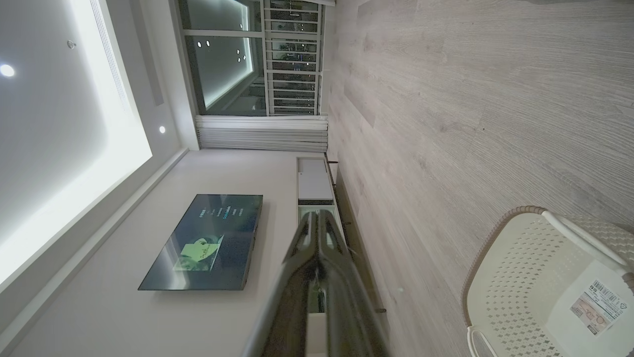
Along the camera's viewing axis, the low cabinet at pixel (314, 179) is 8.3 feet out.
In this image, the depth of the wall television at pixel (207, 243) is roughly 6.7 feet.
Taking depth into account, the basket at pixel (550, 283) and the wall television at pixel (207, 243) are 7.0 feet apart.
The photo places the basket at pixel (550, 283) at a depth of 1.5 feet.
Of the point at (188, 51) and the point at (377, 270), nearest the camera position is the point at (377, 270).
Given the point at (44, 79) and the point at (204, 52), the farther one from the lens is the point at (204, 52).
